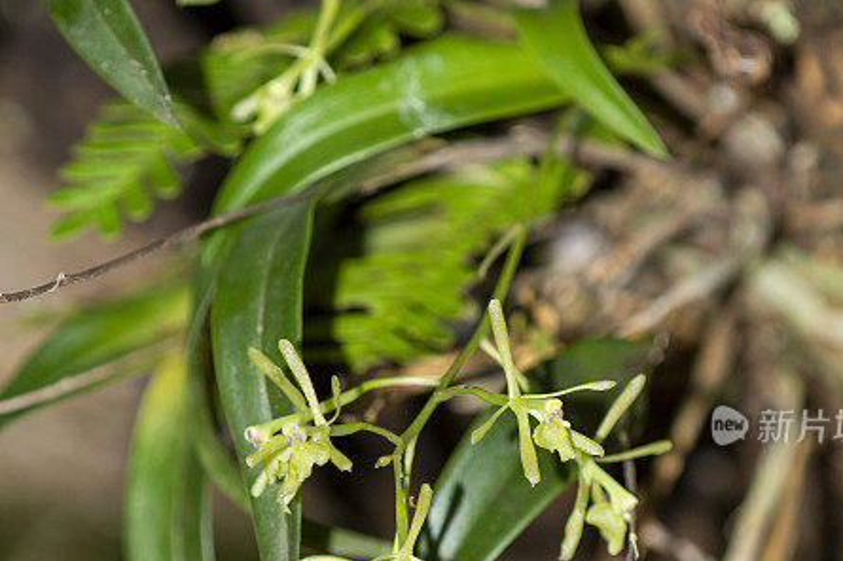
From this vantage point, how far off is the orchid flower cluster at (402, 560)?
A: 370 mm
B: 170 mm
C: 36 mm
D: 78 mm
B
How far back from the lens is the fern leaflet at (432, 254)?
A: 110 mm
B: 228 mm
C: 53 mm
B
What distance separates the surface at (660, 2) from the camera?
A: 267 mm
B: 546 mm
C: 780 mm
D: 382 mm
A
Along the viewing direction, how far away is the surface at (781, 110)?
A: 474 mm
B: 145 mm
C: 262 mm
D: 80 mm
C
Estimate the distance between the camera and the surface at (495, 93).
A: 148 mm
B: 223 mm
B
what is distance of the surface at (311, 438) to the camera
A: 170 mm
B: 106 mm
A
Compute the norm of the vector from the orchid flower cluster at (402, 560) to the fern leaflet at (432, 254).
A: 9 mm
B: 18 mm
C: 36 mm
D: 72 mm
D
